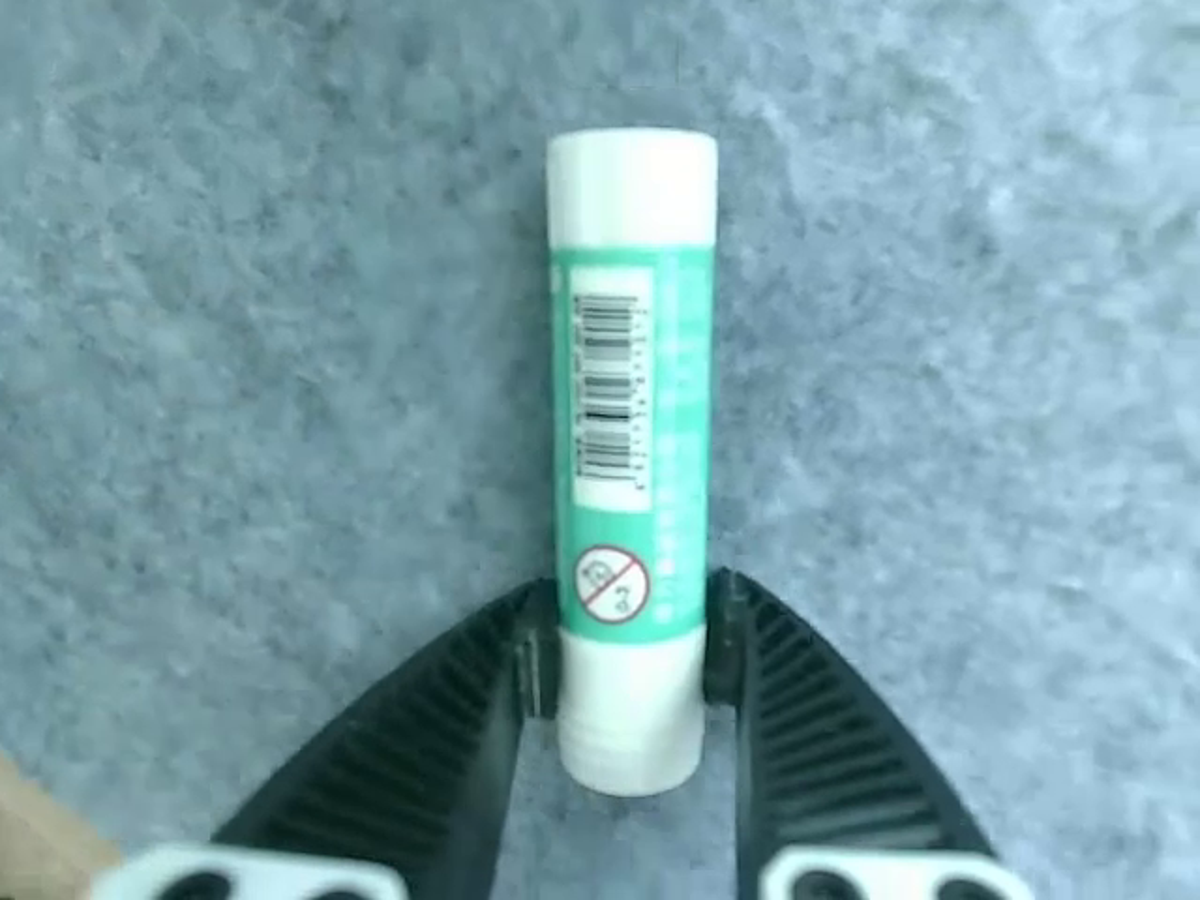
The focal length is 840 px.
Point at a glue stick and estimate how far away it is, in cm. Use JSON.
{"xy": [630, 192], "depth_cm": 9.2}
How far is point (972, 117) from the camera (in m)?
0.103
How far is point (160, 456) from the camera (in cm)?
11.9
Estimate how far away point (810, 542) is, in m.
0.117
